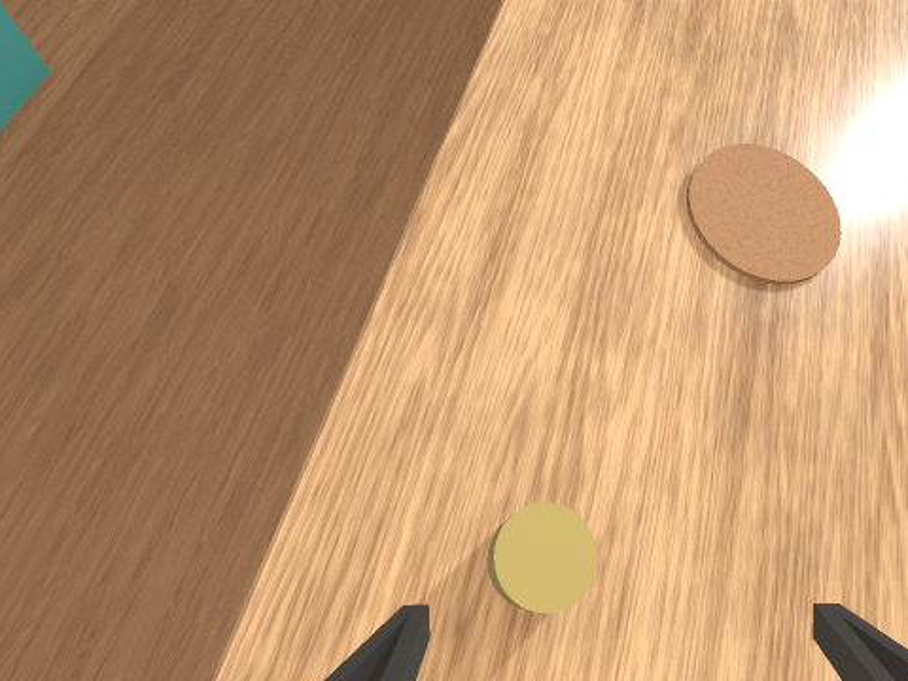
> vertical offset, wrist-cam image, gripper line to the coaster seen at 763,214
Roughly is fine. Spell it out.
up: eight centimetres
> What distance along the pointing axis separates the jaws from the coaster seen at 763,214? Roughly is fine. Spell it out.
twenty-three centimetres
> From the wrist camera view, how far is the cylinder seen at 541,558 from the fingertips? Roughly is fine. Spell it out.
twelve centimetres
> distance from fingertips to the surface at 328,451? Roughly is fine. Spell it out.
seventeen centimetres
